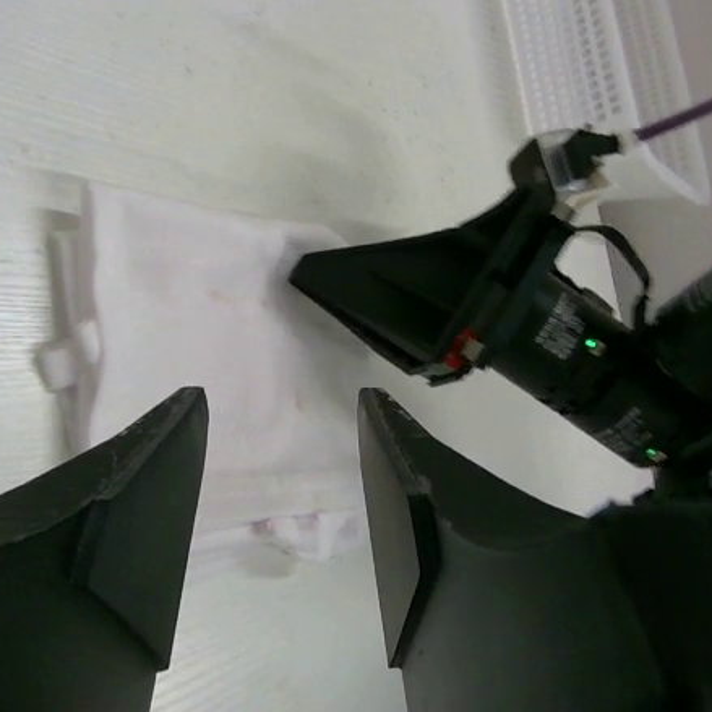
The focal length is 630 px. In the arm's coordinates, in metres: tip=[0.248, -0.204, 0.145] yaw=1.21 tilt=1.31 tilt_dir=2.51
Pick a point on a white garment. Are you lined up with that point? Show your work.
White garment: at (175, 294)
Going straight down, the gripper lands at: (42, 456)
Offset right in the image ≈ 0.050 m
Offset up in the image ≈ 0.078 m
Image right, in the arm's axes = (cos(yaw), sin(yaw)) = (cos(1.21), sin(1.21)) = (0.353, 0.936)
Image up, in the arm's axes = (-sin(yaw), cos(yaw)) = (-0.936, 0.353)
Move = offset right × image right + offset up × image up = 0.050 × (0.353, 0.936) + 0.078 × (-0.936, 0.353) = (-0.055, 0.074) m
Target = tip + move = (0.248, -0.204) + (-0.055, 0.074) = (0.193, -0.130) m
Distance to move = √((-0.055)² + 0.074²) = 0.092 m
Lined up (within 0.02 m)? 0.092 ≥ 0.02, so no
